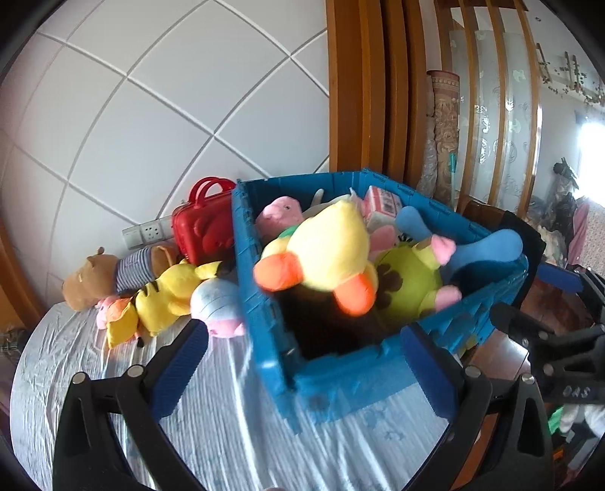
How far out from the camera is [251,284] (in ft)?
0.794

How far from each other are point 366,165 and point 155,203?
2.646 ft

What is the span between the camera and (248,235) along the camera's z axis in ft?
1.025

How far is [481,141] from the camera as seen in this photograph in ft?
3.130

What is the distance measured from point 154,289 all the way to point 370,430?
57.4 centimetres

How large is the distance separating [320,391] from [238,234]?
0.886ft

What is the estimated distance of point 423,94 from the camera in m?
0.758

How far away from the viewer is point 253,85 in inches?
25.09

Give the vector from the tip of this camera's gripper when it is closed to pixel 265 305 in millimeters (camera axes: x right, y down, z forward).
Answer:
(-32, 9, 70)

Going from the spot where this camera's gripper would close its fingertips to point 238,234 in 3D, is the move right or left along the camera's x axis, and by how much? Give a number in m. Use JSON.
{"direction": "left", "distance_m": 0.101}

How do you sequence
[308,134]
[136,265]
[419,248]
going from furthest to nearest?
[308,134] → [136,265] → [419,248]

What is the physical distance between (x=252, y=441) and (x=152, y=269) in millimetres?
544

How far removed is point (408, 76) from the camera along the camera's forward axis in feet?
2.329

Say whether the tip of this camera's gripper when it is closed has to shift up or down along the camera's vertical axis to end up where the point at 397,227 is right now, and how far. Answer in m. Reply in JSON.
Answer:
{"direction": "up", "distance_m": 0.092}

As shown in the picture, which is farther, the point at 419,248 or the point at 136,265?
the point at 136,265

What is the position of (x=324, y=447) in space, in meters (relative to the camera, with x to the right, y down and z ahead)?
(0.039, 0.335, 0.303)

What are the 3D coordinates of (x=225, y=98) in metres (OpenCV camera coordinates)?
(-0.260, -0.534, 0.625)

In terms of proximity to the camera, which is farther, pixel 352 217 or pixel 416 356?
pixel 352 217

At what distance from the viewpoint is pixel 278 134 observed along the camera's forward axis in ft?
2.535

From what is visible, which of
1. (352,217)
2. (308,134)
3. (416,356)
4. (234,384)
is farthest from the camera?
(308,134)

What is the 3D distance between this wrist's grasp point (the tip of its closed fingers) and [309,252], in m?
0.078

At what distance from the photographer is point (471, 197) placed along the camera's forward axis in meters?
1.158

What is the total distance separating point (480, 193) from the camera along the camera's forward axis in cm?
108.3

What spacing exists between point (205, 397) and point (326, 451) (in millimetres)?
259

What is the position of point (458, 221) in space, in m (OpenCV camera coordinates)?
(0.300, -0.066, 0.370)

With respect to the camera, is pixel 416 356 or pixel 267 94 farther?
pixel 267 94

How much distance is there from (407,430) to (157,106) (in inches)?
42.50
